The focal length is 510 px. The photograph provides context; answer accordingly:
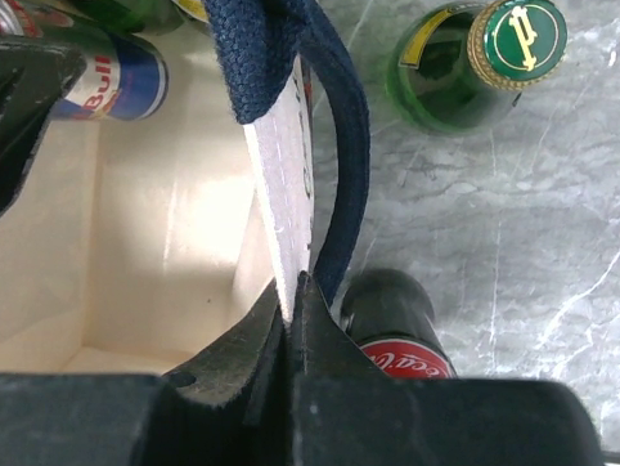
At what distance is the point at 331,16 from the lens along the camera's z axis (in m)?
0.328

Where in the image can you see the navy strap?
(350,125)

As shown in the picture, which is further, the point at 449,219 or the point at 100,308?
the point at 100,308

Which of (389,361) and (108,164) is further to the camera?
(108,164)

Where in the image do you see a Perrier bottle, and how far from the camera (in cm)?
(476,62), 16.0 cm

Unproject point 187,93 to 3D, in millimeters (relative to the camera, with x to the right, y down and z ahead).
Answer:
(-85, -96, 347)

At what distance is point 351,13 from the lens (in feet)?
1.072

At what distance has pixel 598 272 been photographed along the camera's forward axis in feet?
1.138

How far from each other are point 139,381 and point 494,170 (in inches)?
13.31

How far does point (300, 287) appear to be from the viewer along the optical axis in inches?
5.13

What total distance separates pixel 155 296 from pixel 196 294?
3.3 centimetres

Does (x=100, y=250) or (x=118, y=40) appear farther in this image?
(x=100, y=250)

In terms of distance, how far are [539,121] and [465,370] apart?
7.23 inches

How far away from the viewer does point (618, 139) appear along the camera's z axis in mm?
326

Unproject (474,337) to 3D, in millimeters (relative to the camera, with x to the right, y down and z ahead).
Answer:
(119, 76, 367)

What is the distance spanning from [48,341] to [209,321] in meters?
0.111

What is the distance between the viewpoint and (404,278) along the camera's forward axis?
358 millimetres

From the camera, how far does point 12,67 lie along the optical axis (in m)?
0.176

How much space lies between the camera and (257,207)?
1.141ft
